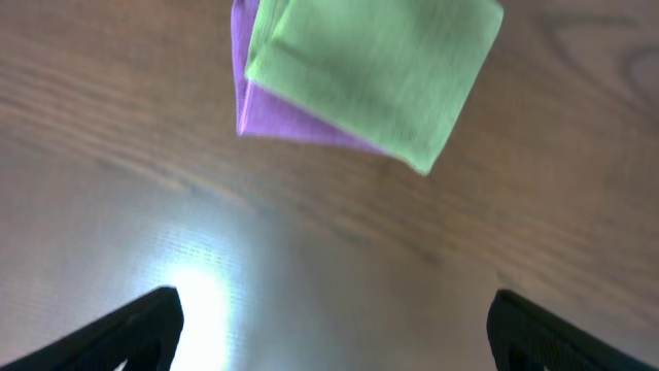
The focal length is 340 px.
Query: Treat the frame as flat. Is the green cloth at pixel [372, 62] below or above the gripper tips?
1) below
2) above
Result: 2)
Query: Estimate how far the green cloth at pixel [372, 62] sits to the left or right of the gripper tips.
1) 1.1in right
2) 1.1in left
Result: 1)
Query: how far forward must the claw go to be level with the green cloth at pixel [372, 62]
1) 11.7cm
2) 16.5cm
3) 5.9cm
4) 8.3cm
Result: 2)
